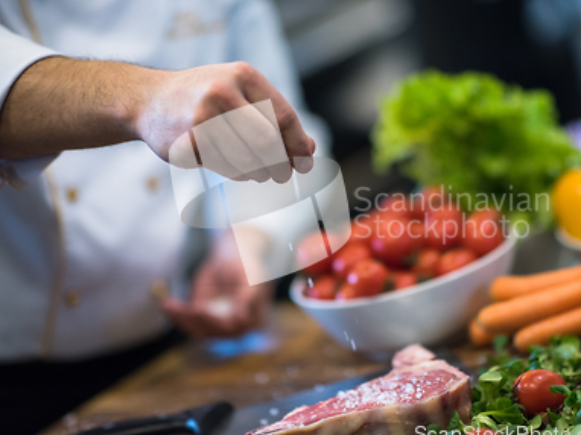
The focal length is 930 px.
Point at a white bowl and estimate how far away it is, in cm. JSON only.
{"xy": [411, 306], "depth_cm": 75.3}
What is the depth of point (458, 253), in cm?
78.4
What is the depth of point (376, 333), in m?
0.77
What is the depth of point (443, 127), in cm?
94.0
